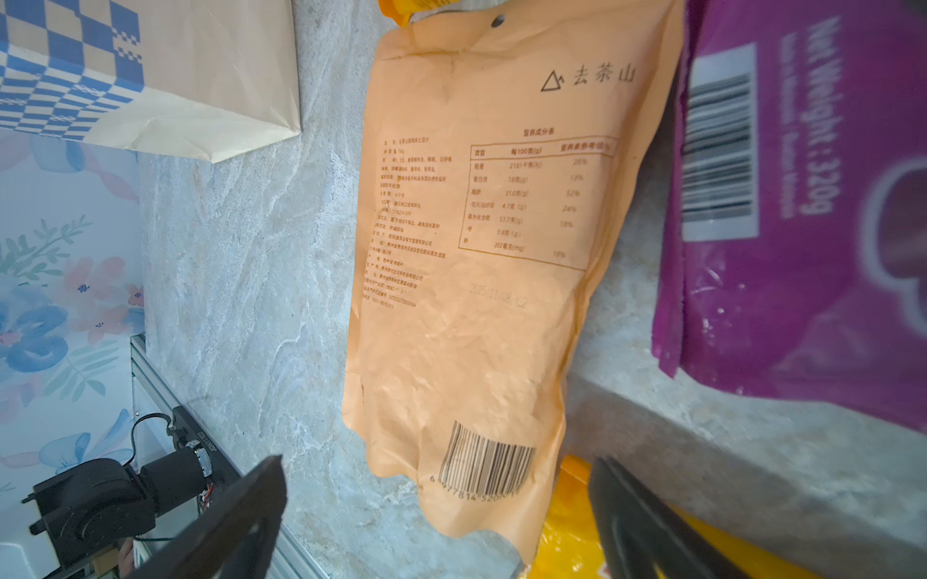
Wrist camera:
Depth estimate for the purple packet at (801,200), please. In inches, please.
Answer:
3.2 inches.
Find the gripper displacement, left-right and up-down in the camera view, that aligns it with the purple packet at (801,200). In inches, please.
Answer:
Right by 3.5 inches; up by 2.8 inches.
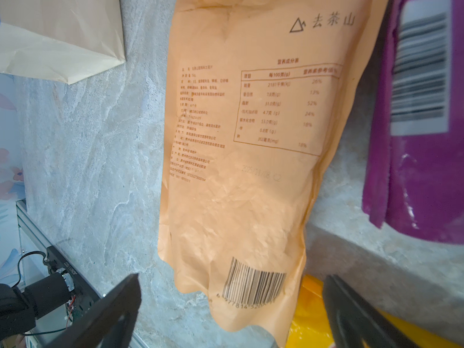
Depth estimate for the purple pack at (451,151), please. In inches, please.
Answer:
3.0 inches.
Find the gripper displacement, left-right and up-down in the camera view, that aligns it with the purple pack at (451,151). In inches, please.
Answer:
Right by 3.3 inches; up by 2.4 inches.
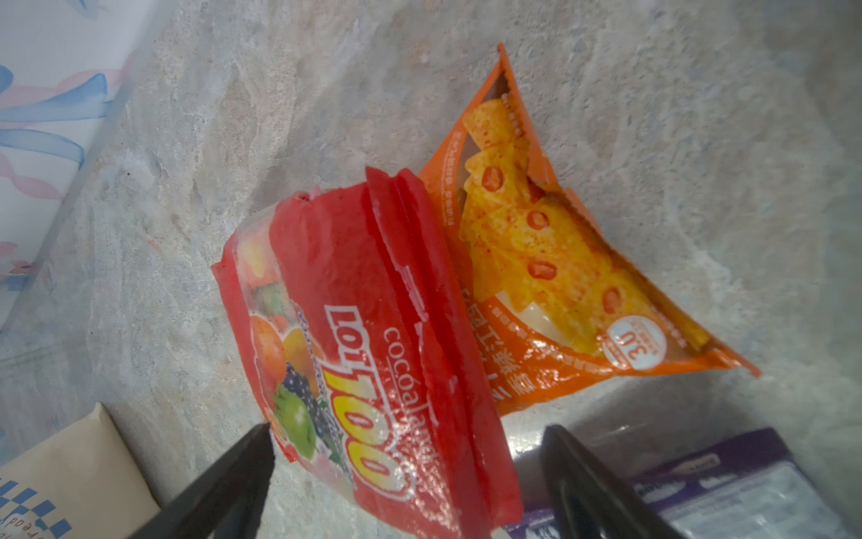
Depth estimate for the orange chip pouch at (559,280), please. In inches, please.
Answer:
4.2 inches.
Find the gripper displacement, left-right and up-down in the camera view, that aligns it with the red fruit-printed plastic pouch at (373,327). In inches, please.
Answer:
Left by 0.5 inches; up by 1.2 inches.
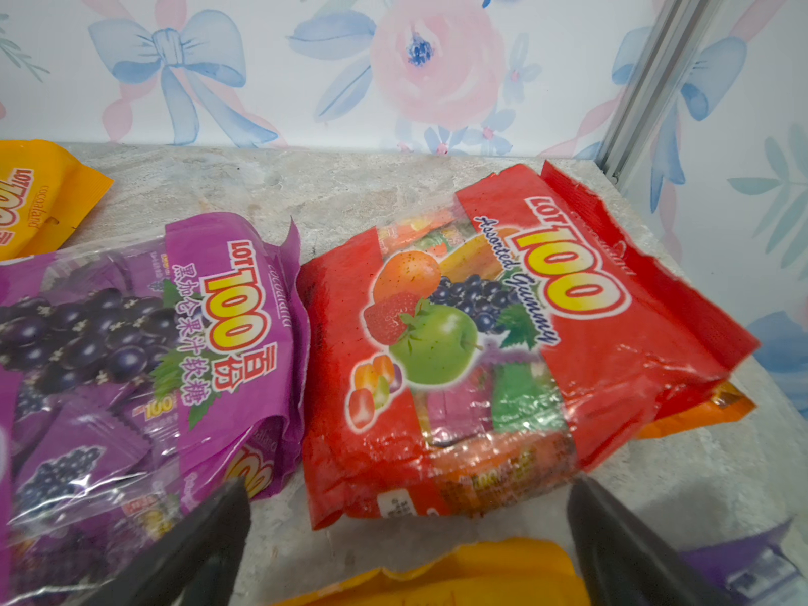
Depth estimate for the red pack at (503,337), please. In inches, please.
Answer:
5.1 inches.
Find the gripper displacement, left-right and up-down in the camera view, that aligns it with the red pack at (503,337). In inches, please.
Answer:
Right by 1.3 inches; up by 0.7 inches.
